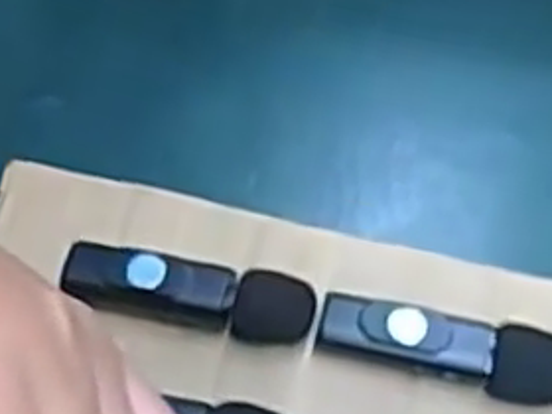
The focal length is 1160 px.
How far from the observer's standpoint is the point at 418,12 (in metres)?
0.364

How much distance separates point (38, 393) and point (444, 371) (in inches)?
5.83

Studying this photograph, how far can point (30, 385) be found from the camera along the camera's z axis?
7.06 inches

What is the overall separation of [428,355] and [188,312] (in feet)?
0.207

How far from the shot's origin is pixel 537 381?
0.994 ft

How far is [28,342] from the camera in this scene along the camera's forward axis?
18.3 centimetres

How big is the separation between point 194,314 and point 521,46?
0.134m

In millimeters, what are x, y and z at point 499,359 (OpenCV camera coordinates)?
(58, 39, 305)

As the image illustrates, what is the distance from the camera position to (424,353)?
0.299 m

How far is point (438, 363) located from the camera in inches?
11.81

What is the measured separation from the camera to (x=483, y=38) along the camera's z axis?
361mm

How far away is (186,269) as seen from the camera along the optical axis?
1.013 ft

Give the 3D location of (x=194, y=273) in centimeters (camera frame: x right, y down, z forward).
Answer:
(-2.2, 1.7, 30.9)

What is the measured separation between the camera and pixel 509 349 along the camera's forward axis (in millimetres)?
305

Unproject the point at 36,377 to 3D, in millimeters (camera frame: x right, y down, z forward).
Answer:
(-37, 26, 181)
